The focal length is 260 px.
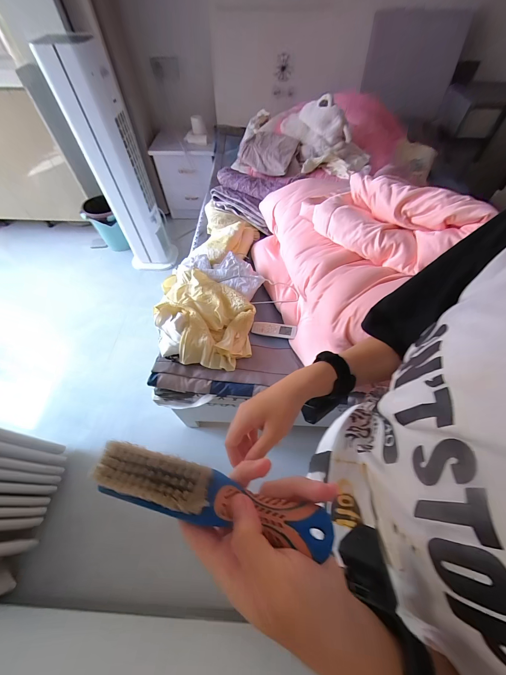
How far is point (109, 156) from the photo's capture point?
52.07 inches

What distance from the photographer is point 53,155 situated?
1.93 meters

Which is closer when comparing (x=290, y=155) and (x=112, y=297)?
(x=290, y=155)

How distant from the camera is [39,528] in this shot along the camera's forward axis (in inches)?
37.97

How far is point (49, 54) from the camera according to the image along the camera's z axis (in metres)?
1.06

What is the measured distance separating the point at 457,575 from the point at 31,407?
2219 millimetres

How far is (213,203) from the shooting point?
4.286 feet

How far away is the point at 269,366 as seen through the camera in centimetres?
83.2

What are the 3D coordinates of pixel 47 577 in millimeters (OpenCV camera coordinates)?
(-771, 903, 915)

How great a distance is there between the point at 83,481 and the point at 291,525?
136.0 cm

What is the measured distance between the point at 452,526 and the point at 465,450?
4.6 centimetres

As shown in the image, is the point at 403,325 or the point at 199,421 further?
the point at 199,421

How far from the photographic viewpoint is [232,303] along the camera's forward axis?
35.51 inches

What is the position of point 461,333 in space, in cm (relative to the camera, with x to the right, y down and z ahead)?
(15.4, -0.2, 18.8)

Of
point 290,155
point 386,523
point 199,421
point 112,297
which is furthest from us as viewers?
point 112,297

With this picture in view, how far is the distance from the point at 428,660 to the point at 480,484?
0.12 metres

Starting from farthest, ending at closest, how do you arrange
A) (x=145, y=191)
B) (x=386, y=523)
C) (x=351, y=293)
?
(x=145, y=191) > (x=351, y=293) > (x=386, y=523)

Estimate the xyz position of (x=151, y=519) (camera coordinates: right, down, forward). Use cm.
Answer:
(-50.9, 91.3, 123.4)

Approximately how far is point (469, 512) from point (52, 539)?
1446 mm

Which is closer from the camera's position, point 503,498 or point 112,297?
point 503,498

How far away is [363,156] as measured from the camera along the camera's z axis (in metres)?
1.38

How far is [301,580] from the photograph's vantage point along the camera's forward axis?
122 mm

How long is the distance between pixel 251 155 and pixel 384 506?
5.146ft
